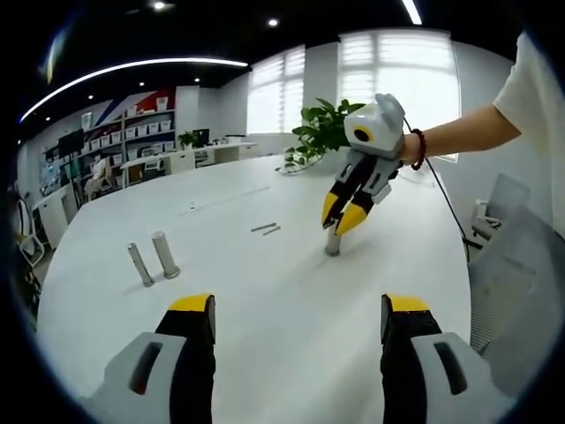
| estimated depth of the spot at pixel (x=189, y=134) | 267.0 centimeters |
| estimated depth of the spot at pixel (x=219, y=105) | 443.4 centimeters |
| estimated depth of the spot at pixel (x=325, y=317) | 17.6 centimeters |
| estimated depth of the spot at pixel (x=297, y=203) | 47.2 centimeters |
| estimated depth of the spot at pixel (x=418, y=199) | 56.9 centimeters |
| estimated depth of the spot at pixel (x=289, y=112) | 303.0 centimeters |
